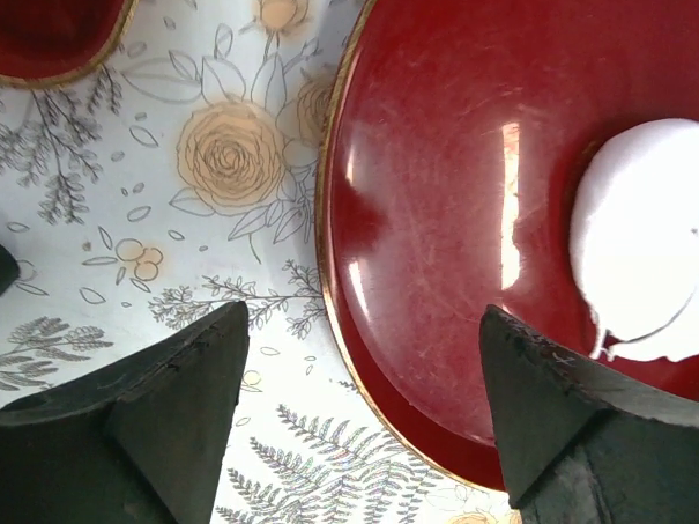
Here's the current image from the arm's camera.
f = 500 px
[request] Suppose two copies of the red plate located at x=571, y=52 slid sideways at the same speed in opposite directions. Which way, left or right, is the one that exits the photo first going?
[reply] right
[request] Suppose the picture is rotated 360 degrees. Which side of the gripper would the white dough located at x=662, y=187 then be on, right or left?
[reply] right
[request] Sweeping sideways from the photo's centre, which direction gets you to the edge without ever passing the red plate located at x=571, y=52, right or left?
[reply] left
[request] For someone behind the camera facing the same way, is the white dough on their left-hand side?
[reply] no
